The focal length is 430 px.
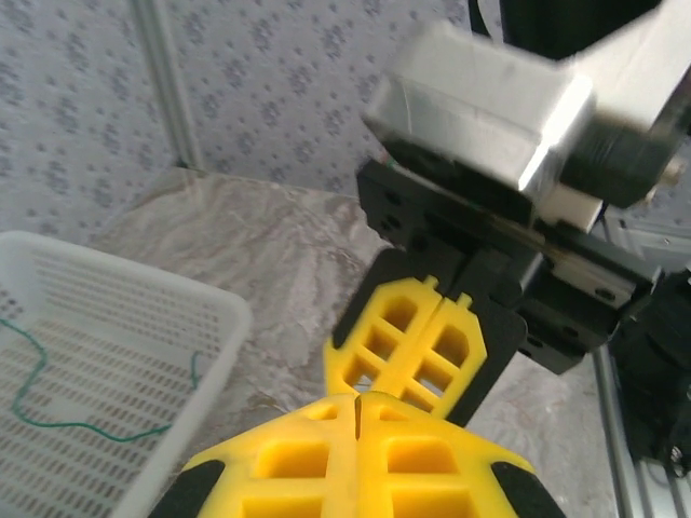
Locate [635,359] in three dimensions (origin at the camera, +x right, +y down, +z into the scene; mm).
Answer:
(307, 108, 452)

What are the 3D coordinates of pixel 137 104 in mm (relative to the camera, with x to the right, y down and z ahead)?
(-357, -260, 703)

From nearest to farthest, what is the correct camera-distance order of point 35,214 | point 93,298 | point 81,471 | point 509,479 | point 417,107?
1. point 509,479
2. point 417,107
3. point 81,471
4. point 93,298
5. point 35,214

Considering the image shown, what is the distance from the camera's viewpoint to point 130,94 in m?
0.683

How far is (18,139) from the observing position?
1.701 ft

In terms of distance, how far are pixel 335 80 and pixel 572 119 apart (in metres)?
0.652

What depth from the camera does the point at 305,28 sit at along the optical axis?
629 mm

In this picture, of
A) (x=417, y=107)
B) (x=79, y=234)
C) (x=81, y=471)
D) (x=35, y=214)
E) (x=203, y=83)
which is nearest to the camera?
(x=417, y=107)

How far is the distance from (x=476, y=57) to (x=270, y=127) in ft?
2.378

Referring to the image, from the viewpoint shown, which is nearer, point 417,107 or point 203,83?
point 417,107

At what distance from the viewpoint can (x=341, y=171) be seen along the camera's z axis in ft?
2.562

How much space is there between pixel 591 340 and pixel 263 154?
2.418ft

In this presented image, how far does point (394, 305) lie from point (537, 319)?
5.9cm

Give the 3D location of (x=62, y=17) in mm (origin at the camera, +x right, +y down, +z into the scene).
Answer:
(-374, -314, 544)

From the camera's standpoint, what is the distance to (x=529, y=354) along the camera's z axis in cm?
17.2

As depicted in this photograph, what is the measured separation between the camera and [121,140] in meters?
0.683

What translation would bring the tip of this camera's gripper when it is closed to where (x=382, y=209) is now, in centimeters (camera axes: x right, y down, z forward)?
(1.1, -5.4, 6.8)

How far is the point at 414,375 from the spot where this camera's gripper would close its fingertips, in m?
0.040

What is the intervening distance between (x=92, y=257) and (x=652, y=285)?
1.638ft

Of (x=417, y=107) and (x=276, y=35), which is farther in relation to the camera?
(x=276, y=35)

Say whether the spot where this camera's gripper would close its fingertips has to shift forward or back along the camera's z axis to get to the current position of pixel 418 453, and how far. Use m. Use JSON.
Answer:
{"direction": "back", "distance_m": 0.021}

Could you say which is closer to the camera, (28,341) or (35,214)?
(28,341)

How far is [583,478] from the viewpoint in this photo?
403mm

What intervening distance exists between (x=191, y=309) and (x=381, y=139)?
0.392 m

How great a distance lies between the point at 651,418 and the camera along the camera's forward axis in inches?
17.09

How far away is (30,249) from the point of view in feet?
1.581

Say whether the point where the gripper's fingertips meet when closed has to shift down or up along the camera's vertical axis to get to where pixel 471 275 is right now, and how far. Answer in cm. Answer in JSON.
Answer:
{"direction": "up", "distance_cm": 3.0}
